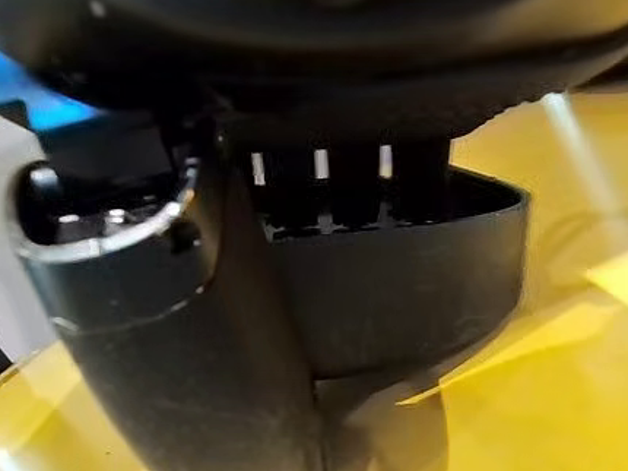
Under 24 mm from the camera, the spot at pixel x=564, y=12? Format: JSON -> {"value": false}
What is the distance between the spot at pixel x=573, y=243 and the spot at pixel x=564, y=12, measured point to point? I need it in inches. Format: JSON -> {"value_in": 4.3}
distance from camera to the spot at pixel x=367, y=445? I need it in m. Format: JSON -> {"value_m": 0.108}
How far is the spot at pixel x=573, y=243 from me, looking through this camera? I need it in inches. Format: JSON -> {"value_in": 5.7}
